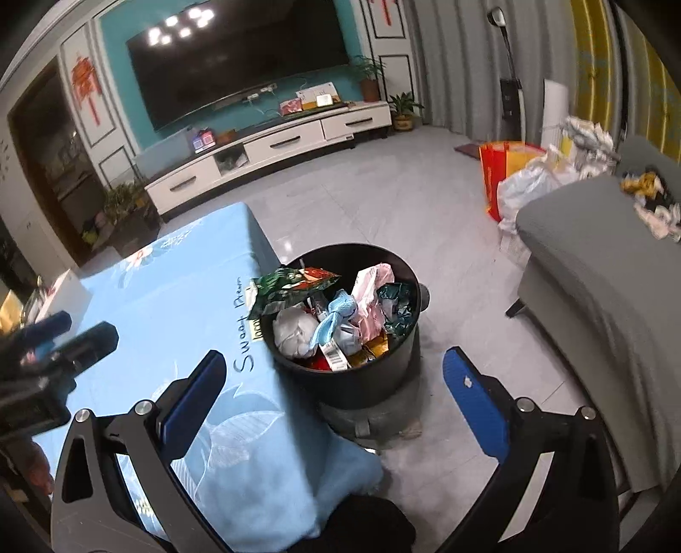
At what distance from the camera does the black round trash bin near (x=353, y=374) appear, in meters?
~0.274 m.
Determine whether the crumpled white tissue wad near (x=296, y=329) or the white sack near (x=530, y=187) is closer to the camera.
The crumpled white tissue wad.
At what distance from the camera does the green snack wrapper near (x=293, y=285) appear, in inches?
~13.0 in.
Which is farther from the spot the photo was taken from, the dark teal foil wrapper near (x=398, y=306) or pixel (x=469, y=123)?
Pixel (x=469, y=123).
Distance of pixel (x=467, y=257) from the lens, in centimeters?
~91.4 cm.
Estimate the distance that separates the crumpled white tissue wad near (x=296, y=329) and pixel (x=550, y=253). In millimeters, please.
~512 mm.
